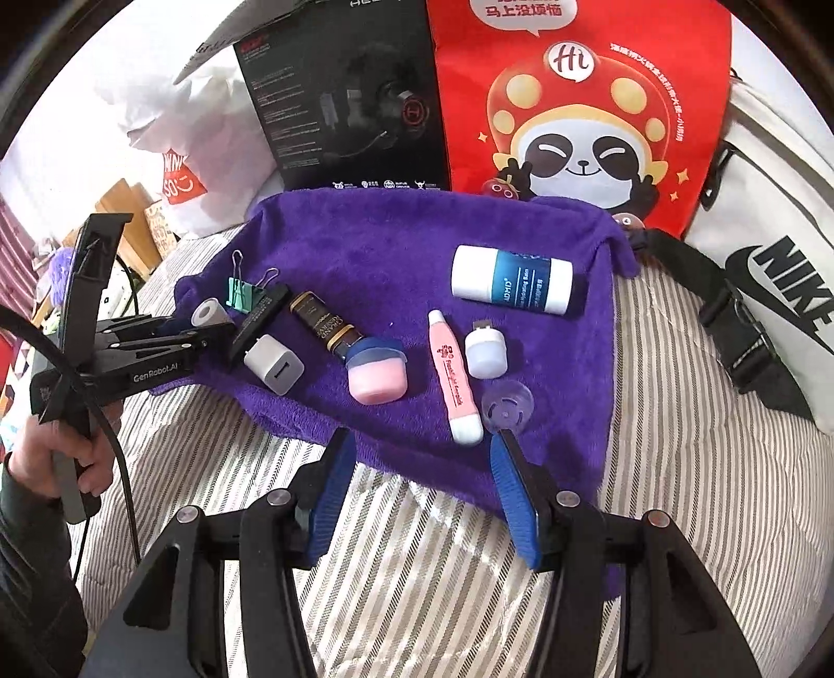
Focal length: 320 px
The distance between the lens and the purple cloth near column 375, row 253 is 0.258 meters.
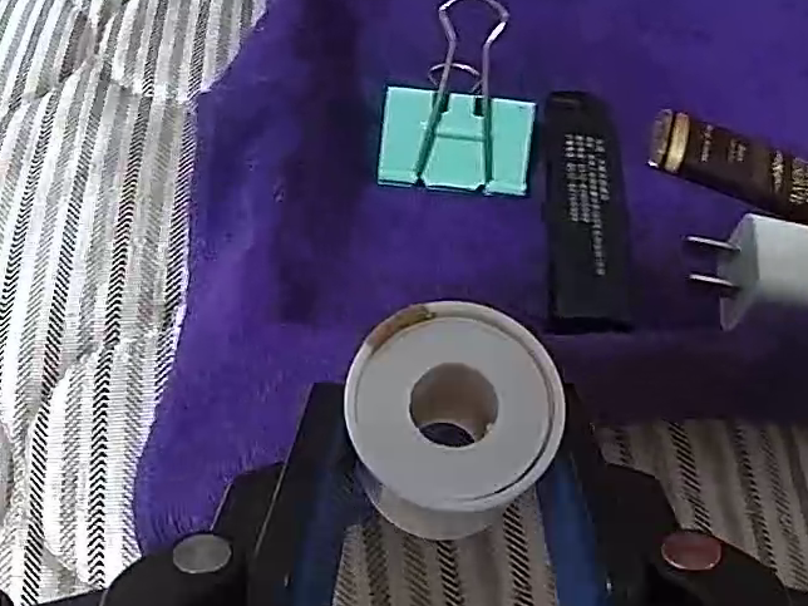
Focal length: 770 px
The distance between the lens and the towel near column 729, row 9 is 0.290 meters.
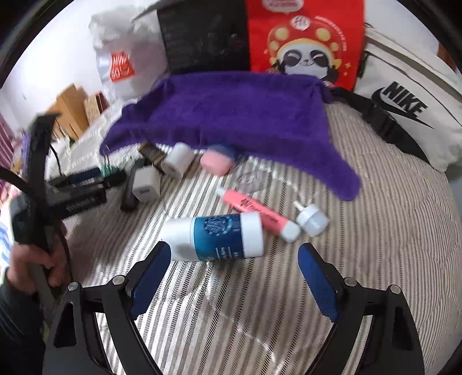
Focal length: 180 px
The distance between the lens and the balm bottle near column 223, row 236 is 0.129 meters.
